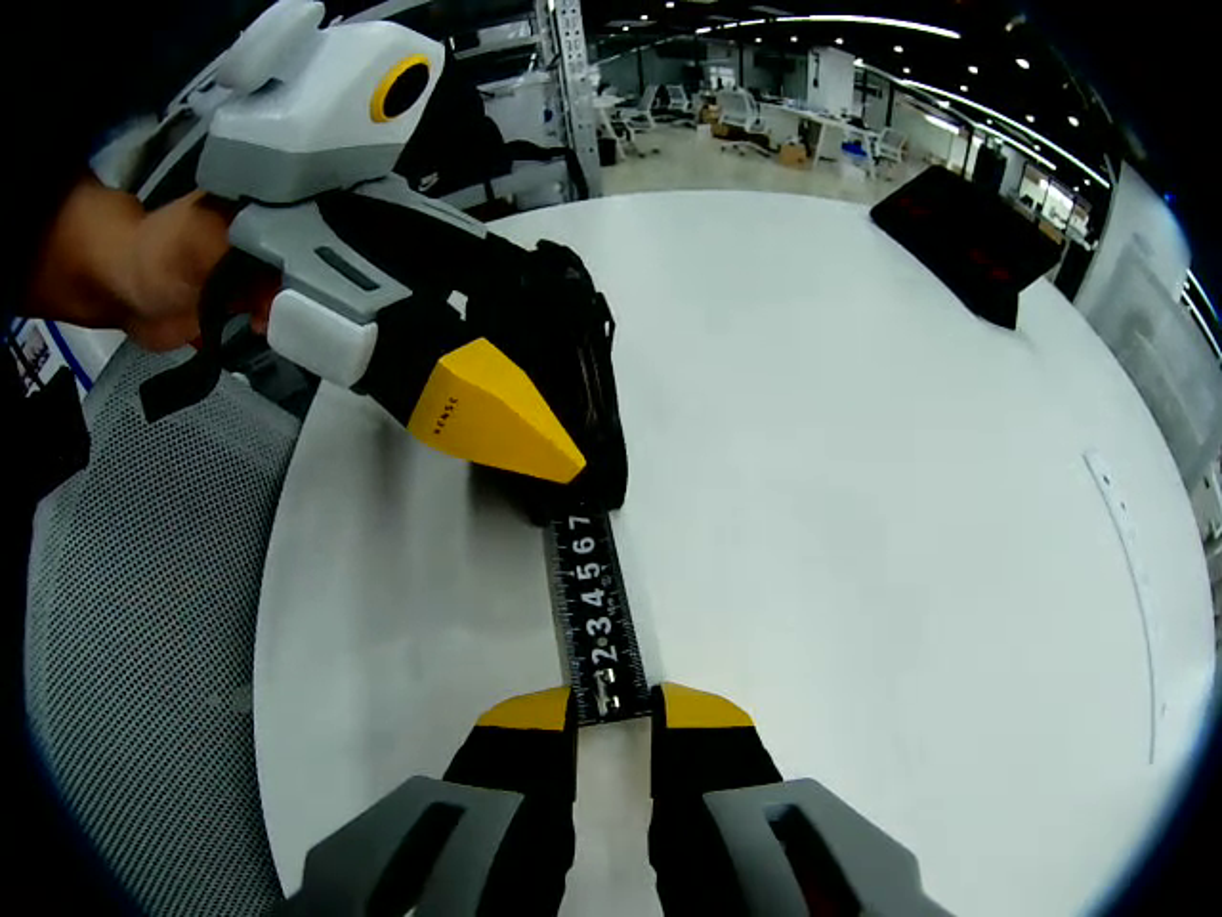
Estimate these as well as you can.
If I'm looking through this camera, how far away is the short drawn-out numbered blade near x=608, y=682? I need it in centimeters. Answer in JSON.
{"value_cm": 10.7}
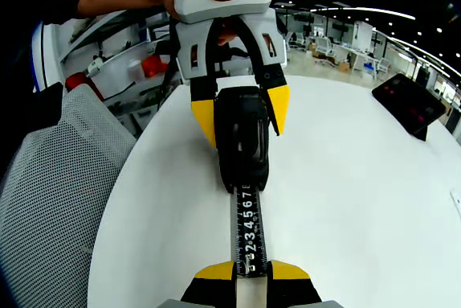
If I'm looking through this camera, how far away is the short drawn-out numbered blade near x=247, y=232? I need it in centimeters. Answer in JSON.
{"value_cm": 13.2}
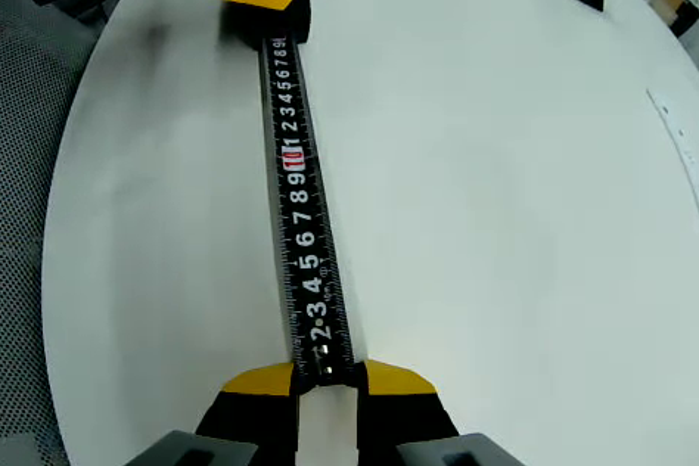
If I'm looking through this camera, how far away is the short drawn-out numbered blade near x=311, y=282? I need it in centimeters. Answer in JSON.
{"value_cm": 11.8}
